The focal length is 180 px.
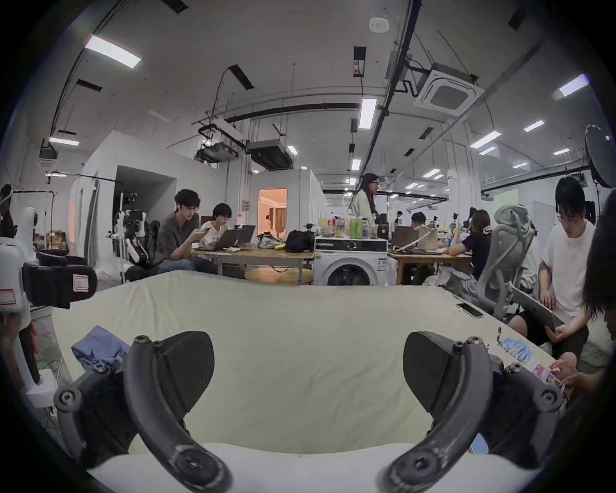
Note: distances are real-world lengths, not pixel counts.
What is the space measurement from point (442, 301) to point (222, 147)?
623.7 cm

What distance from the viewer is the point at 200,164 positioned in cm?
489.8

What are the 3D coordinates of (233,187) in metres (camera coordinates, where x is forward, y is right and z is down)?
(5.995, -2.665, -2.134)

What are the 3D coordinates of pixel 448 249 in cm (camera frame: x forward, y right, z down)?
(125.7, 119.7, 2.2)

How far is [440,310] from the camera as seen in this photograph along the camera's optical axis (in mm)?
671

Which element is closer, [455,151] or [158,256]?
[158,256]

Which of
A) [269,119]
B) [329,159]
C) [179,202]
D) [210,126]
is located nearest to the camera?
[179,202]

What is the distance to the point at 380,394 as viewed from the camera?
28.9 centimetres

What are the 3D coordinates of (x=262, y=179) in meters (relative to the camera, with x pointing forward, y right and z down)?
(6.454, -1.721, -2.531)

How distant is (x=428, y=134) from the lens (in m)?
5.668

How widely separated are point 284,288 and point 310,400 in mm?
814

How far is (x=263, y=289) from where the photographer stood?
3.377 feet

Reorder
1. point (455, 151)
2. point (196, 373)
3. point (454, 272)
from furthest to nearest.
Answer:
point (455, 151)
point (454, 272)
point (196, 373)

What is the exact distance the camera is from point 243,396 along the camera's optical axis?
28.3 cm

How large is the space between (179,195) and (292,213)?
5292mm

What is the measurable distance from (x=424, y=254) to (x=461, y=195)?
5.779 meters

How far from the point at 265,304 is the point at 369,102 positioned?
3.846 metres

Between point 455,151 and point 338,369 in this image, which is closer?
point 338,369

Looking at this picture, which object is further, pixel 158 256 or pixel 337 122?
pixel 337 122

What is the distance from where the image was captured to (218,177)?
575.2cm

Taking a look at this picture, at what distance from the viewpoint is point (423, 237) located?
1320 mm

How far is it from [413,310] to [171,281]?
1.385m

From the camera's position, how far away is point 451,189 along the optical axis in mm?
5077
